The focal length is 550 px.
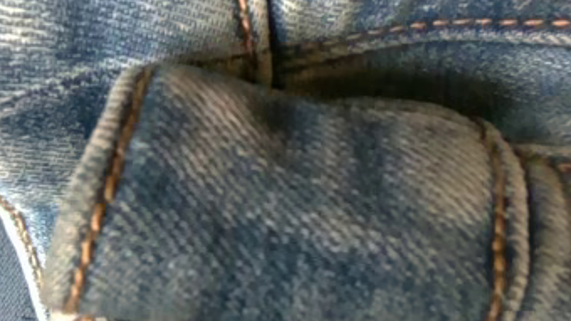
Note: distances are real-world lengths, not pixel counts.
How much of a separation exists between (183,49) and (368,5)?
0.085ft

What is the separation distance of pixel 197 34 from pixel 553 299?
0.193ft

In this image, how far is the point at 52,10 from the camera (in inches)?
2.73

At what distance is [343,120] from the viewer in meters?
0.072

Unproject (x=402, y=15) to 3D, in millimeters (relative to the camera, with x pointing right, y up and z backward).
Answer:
(16, 20, -77)

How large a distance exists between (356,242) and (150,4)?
0.041m

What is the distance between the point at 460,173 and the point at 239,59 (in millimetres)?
34

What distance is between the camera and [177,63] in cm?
7.4

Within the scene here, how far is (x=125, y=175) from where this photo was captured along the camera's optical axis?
6.3 cm

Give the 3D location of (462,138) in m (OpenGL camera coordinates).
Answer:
(0.024, 0.003, -0.074)

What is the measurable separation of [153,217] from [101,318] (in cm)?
1.5

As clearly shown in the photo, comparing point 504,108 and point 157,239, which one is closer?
point 157,239

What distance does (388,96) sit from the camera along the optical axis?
0.266 ft

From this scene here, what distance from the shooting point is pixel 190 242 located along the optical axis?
64 millimetres

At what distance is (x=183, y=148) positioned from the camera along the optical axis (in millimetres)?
65

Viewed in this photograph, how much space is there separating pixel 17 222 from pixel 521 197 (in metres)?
0.074

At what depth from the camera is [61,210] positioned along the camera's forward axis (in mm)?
64

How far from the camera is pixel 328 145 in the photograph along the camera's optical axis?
2.74 inches

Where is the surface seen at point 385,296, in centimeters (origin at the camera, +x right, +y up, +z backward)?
(1.2, -1.7, -6.7)
